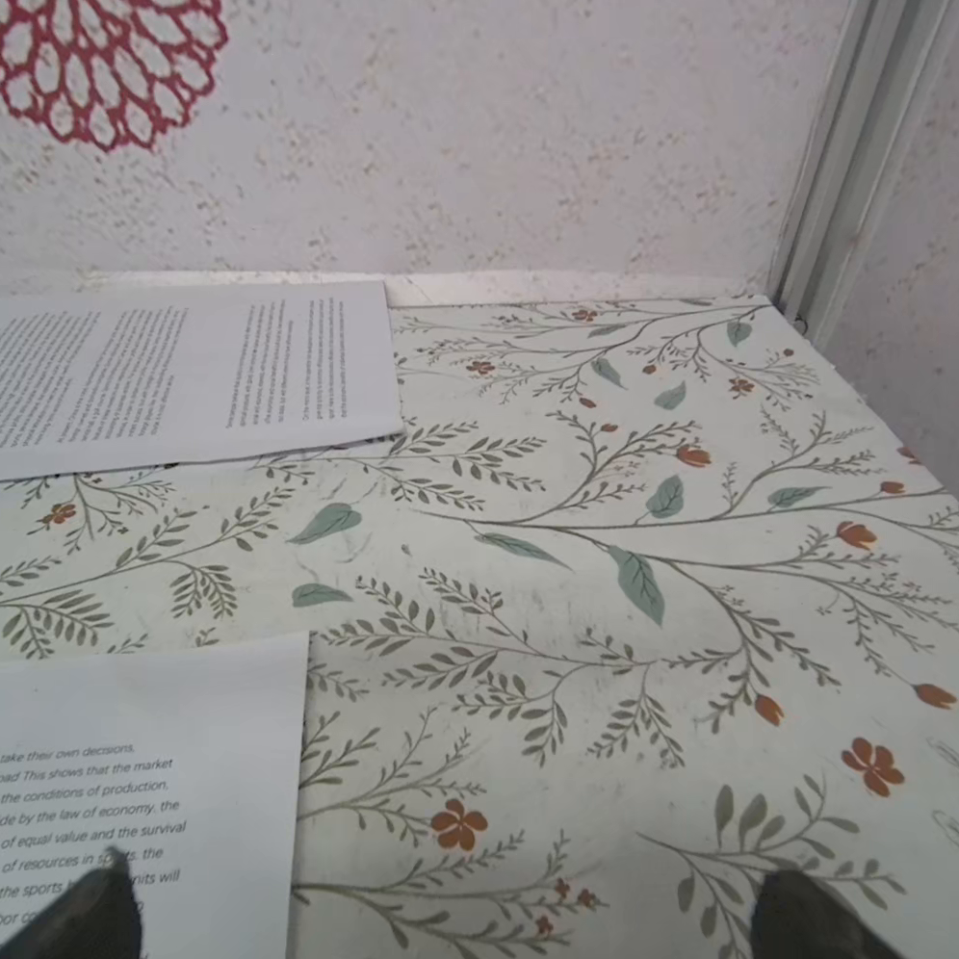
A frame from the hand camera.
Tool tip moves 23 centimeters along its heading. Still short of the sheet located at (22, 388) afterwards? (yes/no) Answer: Yes
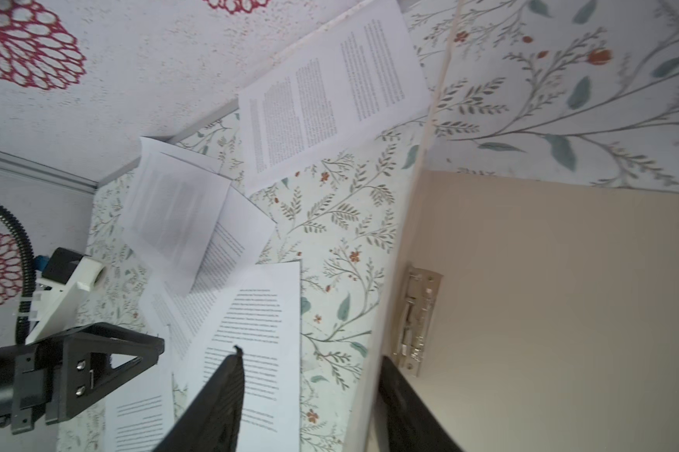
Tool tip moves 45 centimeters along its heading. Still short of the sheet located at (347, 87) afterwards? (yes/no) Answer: No
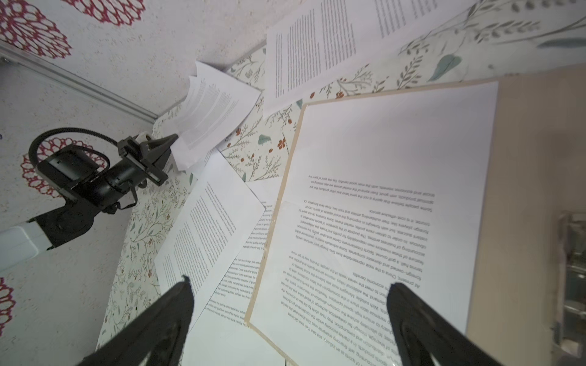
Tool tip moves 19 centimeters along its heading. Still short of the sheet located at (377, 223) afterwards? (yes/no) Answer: No
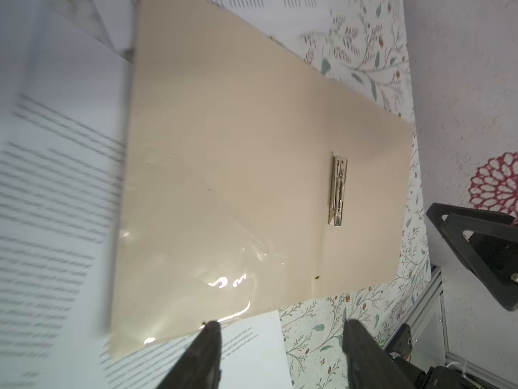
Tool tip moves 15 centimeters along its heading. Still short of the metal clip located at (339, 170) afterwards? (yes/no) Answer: Yes
